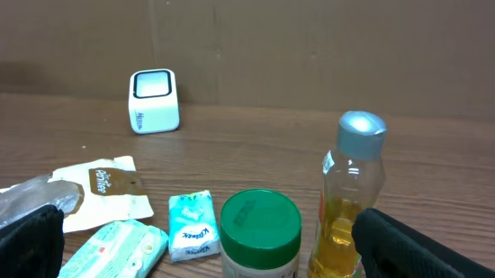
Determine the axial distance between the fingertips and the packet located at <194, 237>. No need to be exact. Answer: 14 centimeters.
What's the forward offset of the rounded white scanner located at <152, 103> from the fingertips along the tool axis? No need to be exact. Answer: 41 centimeters.
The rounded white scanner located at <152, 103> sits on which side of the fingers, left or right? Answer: Left.
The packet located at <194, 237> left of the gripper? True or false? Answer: True.
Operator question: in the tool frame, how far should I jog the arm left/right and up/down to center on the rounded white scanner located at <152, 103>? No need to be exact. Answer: Left 12 centimeters, down 13 centimeters.
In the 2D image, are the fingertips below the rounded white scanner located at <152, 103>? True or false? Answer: True.
